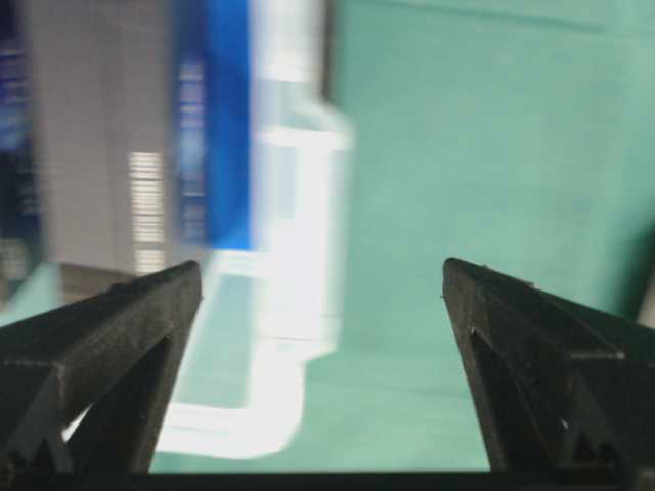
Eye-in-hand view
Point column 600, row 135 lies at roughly 14.4 inches from the camera.
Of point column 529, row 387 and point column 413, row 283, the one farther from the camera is point column 413, row 283.
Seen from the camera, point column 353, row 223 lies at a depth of 15.5 inches.
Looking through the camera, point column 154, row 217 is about 10.6 inches away.
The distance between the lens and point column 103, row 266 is 10.9 inches.
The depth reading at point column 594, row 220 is 15.2 inches.
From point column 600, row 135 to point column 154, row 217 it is 9.7 inches.
